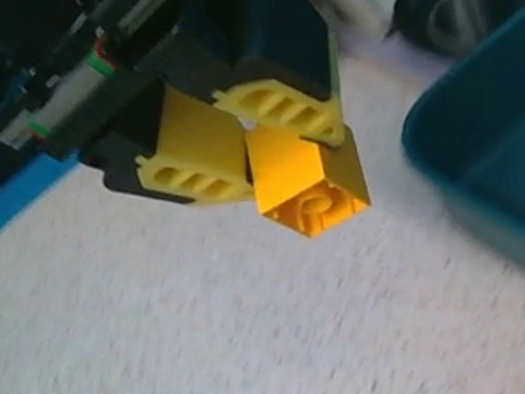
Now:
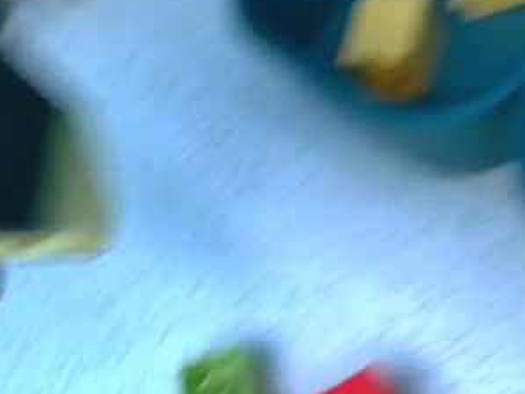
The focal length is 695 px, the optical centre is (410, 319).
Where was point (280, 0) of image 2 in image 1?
[438, 143]
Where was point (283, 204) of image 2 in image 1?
[419, 309]
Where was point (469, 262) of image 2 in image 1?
out of view
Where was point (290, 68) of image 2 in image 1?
[451, 194]
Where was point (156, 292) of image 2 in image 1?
[297, 373]
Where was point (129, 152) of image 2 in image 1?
[286, 254]
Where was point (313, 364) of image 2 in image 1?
out of view
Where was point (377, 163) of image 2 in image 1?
[506, 282]
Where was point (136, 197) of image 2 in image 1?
[288, 291]
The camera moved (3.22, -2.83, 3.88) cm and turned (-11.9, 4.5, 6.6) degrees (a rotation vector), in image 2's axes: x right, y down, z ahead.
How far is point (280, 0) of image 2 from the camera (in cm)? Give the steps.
Same point in image 1: (438, 143)
Lens distortion: small
Without the rotation = (438, 143) rotated by (11.9, -4.5, -6.6) degrees = (352, -21)
Disparity in x = 352 - 280 = 72 px
Pixels from centre = 352 - 410 = -58 px
Depth = (focal length * move right - pixels from centre * move ahead) / disparity = (695 * 3.22 - (-58) * 3.88) / 72 = (2237.9 - (-225.04)) / 72 = 2462.94 / 72 = 34.2 cm
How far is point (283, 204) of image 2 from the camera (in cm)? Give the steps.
Same point in image 1: (419, 309)
Lens distortion: small
Without the rotation = (419, 309) rotated by (11.9, -4.5, -6.6) degrees = (354, 164)
Disparity in x = 354 - 283 = 71 px
Pixels from centre = 354 - 410 = -56 px
Depth = (focal length * move right - pixels from centre * move ahead) / disparity = (695 * 3.22 - (-56) * 3.88) / 71 = (2237.9 - (-217.28)) / 71 = 2455.18 / 71 = 34.6 cm
